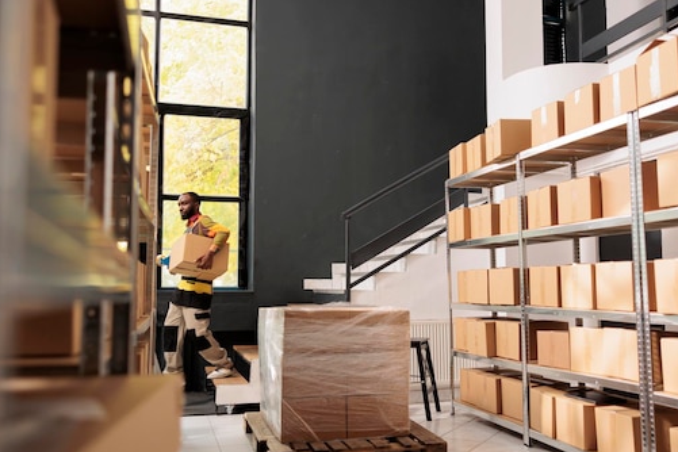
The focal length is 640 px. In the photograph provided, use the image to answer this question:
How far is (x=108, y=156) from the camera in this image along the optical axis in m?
1.30

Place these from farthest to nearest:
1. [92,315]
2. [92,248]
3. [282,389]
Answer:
[282,389], [92,315], [92,248]

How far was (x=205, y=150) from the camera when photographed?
8.31 m

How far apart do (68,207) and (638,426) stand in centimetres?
400

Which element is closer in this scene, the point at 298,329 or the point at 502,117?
the point at 298,329

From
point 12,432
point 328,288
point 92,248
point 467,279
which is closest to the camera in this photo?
point 12,432

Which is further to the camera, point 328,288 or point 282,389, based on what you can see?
point 328,288

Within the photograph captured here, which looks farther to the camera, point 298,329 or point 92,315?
point 298,329

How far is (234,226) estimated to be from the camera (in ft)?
27.5

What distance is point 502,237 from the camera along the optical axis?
5422mm

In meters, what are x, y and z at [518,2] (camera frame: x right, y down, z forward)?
(1.95, -2.42, 6.94)

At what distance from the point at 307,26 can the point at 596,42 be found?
374 cm

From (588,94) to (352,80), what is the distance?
4835 millimetres

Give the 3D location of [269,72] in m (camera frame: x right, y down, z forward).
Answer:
(-0.90, -2.00, 8.47)

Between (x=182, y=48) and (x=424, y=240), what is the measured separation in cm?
396

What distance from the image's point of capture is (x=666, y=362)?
3.64m

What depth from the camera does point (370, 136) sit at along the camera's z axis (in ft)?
29.1

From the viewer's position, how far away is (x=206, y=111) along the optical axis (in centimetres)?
830

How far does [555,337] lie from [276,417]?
211 centimetres

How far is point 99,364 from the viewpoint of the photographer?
122 cm

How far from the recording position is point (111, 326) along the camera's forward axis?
4.53ft

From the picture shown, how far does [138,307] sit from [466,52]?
755 centimetres

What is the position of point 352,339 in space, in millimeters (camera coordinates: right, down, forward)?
(94, 779, 4419)
